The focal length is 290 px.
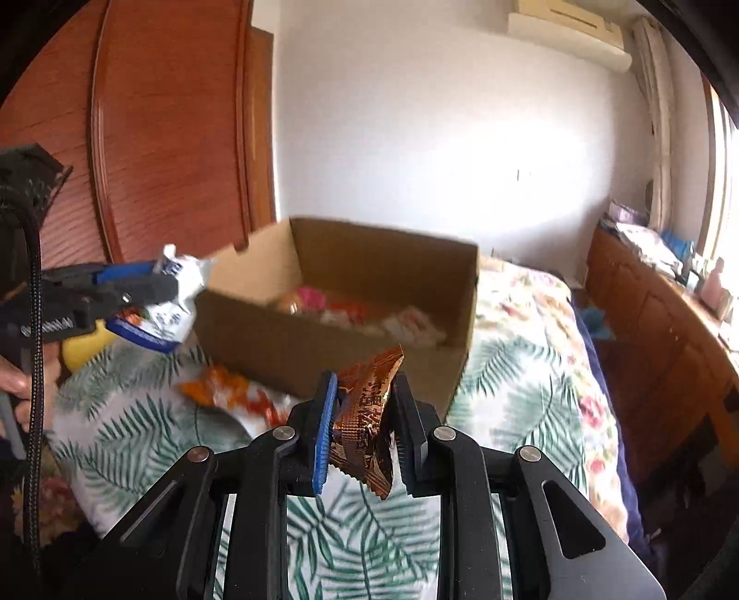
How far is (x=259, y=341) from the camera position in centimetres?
25.1

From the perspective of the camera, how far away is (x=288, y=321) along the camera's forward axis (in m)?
0.219

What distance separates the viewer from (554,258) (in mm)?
1707

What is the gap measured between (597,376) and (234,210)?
154.9 centimetres

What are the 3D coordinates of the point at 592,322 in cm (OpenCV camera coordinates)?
(132.4, 9.5, 124.0)

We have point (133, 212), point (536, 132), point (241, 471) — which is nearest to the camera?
point (241, 471)

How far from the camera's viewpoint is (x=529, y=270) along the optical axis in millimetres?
1156

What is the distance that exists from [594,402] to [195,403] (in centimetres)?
87.9

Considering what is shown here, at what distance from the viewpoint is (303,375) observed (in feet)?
0.827

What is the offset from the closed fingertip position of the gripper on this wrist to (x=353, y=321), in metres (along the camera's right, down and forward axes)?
(-0.013, -0.014, 0.266)

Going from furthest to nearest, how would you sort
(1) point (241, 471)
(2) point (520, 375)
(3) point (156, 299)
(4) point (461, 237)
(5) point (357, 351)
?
(4) point (461, 237) → (2) point (520, 375) → (5) point (357, 351) → (3) point (156, 299) → (1) point (241, 471)

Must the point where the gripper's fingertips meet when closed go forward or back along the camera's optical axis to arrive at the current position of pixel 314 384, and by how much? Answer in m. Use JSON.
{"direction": "forward", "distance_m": 0.125}

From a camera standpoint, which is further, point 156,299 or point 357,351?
point 357,351

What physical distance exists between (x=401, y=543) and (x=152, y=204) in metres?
1.085

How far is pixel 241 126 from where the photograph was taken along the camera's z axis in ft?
3.285

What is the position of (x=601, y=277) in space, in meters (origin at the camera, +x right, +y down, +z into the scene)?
(1.549, -0.186, 1.355)

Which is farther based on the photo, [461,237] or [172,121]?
[461,237]

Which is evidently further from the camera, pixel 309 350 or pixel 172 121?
pixel 172 121

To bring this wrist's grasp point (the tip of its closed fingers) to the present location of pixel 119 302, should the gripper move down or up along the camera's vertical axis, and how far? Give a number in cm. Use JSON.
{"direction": "up", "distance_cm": 3.8}

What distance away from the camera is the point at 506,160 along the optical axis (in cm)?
151.8

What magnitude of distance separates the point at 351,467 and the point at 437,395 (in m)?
0.128

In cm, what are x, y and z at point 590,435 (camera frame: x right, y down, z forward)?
(55.4, 31.4, 47.1)

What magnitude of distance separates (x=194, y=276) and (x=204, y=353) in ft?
0.673

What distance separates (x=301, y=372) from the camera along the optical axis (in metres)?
0.252

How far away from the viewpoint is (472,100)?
138.5cm

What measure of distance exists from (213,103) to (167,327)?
3.823 ft

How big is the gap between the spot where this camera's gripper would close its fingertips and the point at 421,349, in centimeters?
6.8
